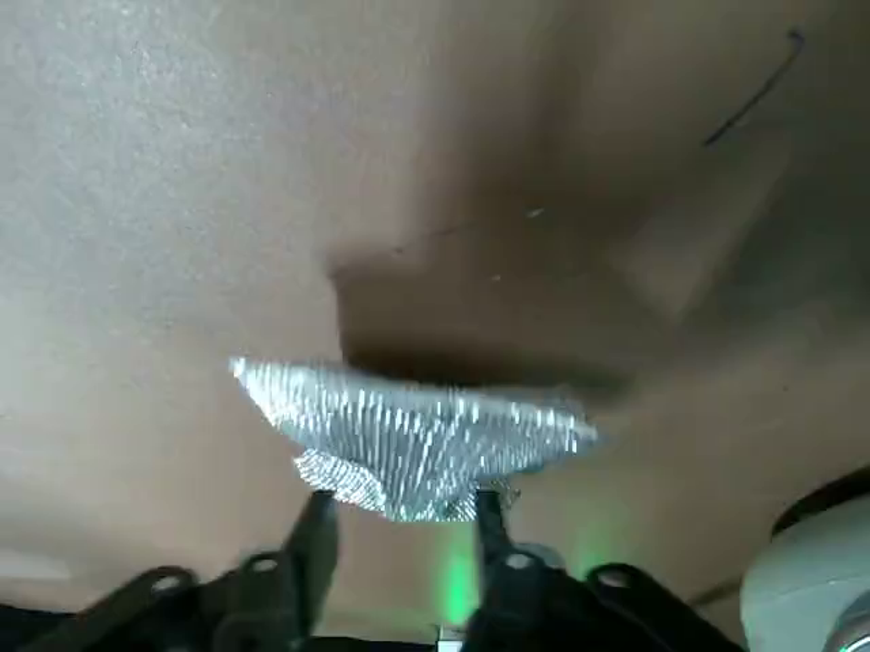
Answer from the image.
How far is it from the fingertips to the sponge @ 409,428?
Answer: Around 5.1 centimeters, I'd say.
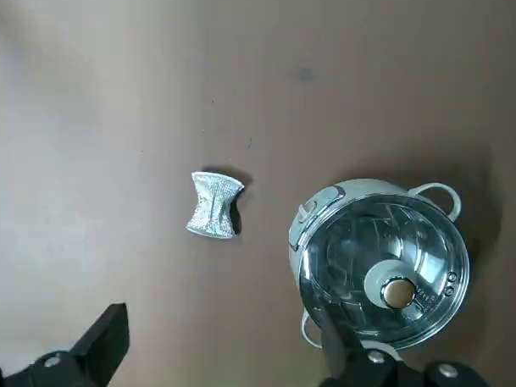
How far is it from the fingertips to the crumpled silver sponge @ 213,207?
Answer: Around 42.9 centimeters, I'd say.
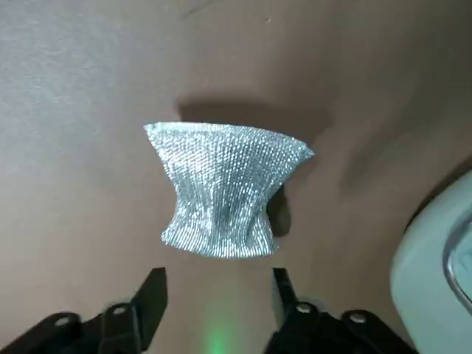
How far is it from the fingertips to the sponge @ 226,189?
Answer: Around 4.8 centimeters, I'd say.
